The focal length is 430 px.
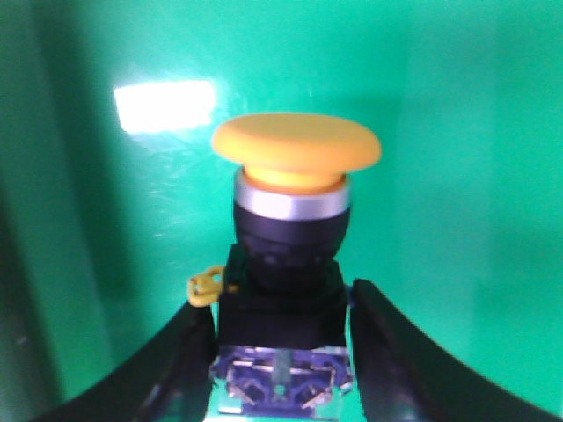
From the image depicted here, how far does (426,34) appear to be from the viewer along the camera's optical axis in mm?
164

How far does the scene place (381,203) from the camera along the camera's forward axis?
7.07 inches

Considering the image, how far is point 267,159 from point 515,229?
142 millimetres

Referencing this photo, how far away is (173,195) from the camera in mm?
174

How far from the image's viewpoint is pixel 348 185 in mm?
100

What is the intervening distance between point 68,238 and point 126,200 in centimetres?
2.5

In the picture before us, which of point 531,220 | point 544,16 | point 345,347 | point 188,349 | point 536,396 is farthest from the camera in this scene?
point 536,396

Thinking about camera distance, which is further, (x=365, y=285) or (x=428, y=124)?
(x=428, y=124)

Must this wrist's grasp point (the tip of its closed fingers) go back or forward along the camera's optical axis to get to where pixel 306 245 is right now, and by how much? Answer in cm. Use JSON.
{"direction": "back", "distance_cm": 2.1}

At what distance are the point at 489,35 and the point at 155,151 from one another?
13.5cm

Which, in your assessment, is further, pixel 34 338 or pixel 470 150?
pixel 470 150

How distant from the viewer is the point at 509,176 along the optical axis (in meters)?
0.179

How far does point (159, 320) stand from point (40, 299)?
0.180ft

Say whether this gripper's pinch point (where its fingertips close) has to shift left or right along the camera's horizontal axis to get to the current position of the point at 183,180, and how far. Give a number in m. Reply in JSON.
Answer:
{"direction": "left", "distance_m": 0.041}

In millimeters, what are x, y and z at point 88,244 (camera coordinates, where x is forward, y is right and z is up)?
(172, -75, -17)

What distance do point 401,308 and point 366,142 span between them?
0.117 m

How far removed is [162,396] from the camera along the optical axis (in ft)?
0.224

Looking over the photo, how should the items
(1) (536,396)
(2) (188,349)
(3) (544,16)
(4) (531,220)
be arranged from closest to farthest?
(2) (188,349) → (3) (544,16) → (4) (531,220) → (1) (536,396)

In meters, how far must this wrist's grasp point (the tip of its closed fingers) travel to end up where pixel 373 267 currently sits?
0.080

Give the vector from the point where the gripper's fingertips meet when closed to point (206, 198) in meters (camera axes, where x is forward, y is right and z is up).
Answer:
(0.059, -0.032, 0.033)

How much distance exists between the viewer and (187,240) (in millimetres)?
179

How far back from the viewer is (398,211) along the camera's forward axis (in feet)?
0.593

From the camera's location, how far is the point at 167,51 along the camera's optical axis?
0.161 m

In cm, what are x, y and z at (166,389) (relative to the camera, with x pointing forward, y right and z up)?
(7.1, -1.8, -3.0)

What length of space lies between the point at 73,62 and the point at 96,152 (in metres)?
0.033

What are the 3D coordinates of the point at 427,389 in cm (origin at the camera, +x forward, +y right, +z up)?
(6.8, 2.3, -2.9)

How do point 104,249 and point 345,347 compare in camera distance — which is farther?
point 104,249
